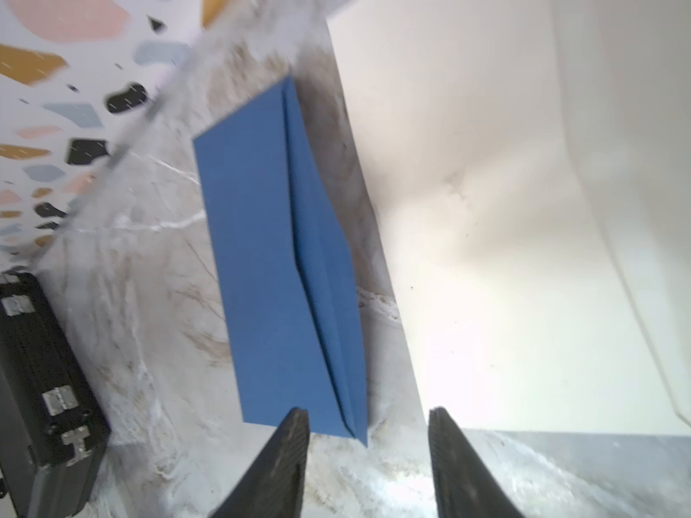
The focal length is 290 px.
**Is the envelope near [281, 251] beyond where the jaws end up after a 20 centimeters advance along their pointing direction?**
no

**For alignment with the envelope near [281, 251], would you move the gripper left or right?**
left

